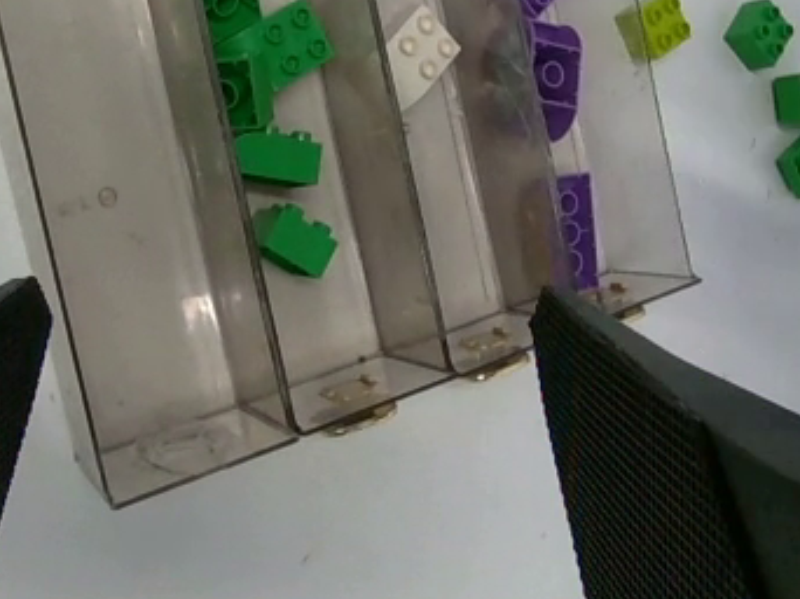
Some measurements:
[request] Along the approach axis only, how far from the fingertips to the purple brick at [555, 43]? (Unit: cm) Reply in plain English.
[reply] The purple brick at [555, 43] lies ahead of the gripper tips, along the gripper axis, by 28.2 centimeters.
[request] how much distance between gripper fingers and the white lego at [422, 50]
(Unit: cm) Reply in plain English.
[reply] Straight-line range from the fingertips to the white lego at [422, 50]: 32.4 centimeters.
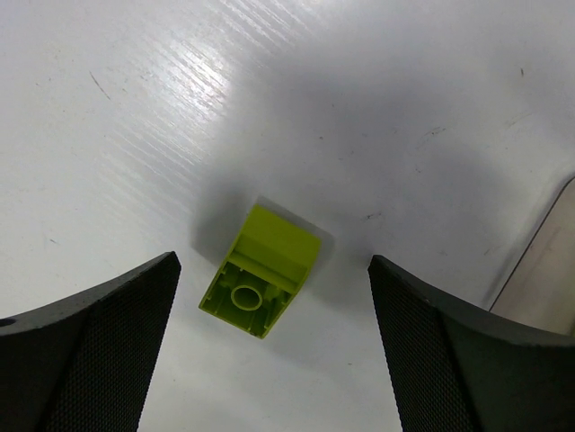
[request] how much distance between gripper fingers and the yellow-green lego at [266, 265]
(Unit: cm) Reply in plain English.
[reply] Straight-line range from the fingertips to the yellow-green lego at [266, 265]: 0.9 centimeters.
